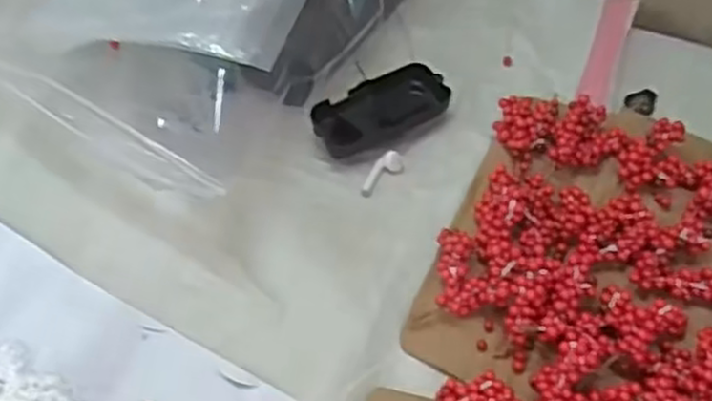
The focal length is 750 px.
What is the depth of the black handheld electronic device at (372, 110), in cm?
59.8
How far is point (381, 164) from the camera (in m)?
0.57
